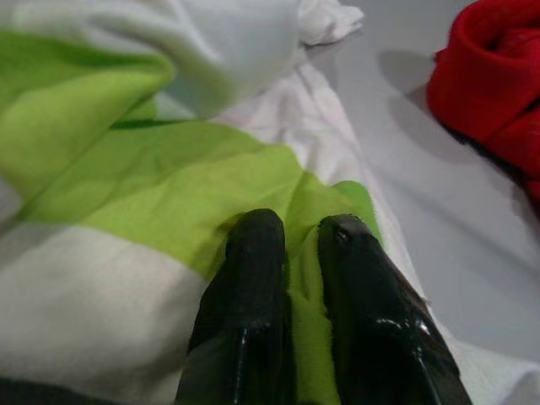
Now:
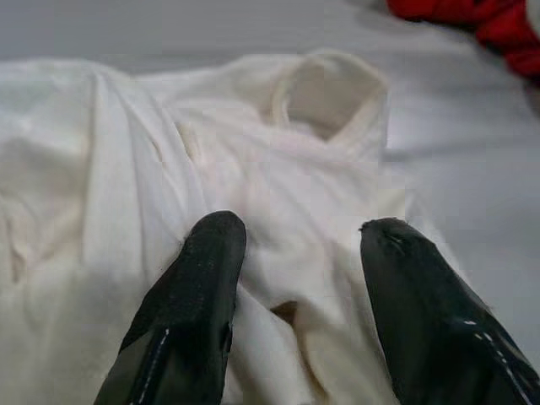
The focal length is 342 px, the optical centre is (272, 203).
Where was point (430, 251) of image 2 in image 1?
on the gripper
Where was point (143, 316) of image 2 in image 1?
on the gripper
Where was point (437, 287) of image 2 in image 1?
on the gripper
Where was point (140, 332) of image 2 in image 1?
on the gripper
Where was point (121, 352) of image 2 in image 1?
on the gripper
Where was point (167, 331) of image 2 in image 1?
on the gripper
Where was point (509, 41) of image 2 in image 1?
out of view
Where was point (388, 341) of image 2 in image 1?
on the gripper
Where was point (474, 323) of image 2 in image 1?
on the gripper
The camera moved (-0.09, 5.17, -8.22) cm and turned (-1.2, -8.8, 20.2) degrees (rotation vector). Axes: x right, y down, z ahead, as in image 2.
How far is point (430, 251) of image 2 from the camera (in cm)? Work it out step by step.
In image 1: it moves with the camera, so can't triangulate
Depth ≈ 7.5 cm
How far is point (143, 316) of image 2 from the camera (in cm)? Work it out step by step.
In image 1: it moves with the camera, so can't triangulate
Depth ≈ 6.3 cm
